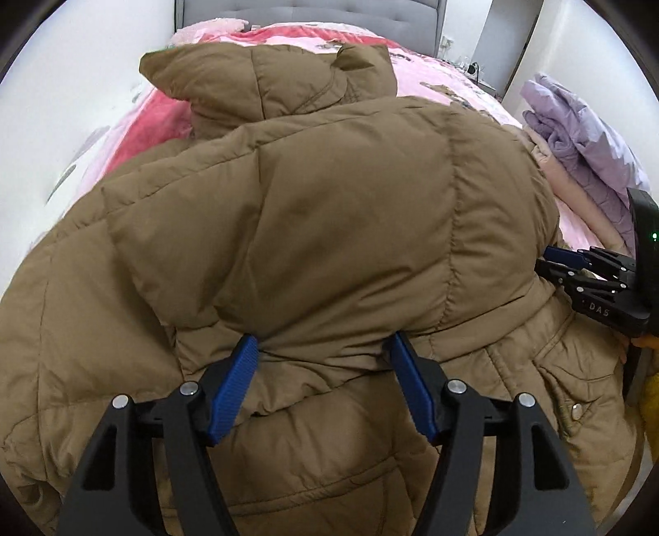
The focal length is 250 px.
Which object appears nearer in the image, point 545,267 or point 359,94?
point 545,267

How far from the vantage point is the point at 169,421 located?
0.183ft

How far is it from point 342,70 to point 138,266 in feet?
0.914

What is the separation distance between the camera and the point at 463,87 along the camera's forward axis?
1.960ft

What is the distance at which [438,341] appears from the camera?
0.120m

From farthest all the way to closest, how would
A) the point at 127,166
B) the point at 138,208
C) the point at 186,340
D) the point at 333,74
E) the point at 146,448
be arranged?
the point at 333,74, the point at 127,166, the point at 186,340, the point at 138,208, the point at 146,448

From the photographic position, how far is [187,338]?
0.347ft

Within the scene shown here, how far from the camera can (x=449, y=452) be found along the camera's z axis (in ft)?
0.158

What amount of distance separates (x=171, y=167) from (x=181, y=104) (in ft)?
1.169

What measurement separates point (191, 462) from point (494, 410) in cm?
9.1

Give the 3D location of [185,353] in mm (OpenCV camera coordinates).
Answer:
(-67, 37, 103)

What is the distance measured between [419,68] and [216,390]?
3.139 feet

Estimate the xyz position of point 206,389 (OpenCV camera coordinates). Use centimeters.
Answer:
(-4.2, 3.9, 7.5)

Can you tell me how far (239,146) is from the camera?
0.310 feet

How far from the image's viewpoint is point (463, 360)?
120 millimetres

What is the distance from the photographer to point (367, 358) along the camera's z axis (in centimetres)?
11.7

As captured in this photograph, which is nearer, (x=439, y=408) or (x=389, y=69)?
(x=439, y=408)
